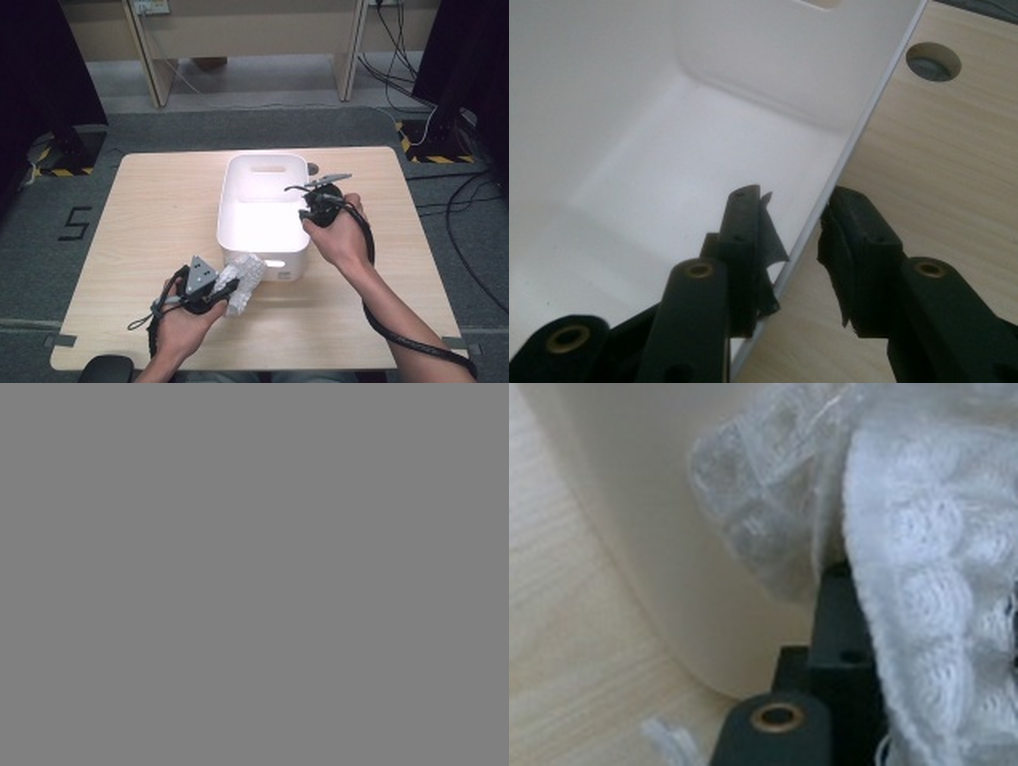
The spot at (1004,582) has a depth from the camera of 0.09 m.
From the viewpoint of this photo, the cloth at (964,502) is 0.09 m away.
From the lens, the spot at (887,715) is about 0.08 m away.
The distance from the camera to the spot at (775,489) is 0.10 m.
